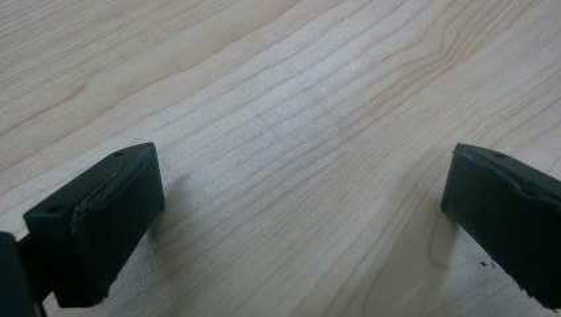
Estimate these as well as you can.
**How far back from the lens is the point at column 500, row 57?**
120 mm.

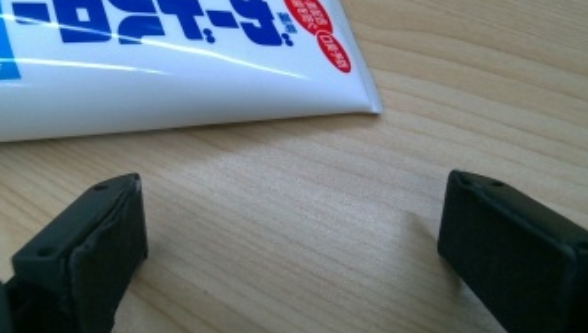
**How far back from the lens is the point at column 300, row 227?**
108 mm.

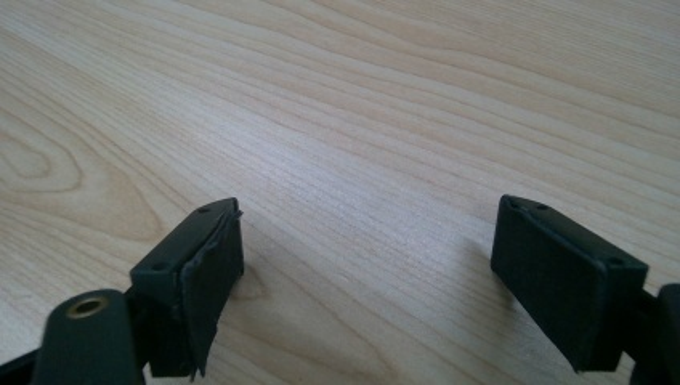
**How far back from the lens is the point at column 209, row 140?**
130 mm.

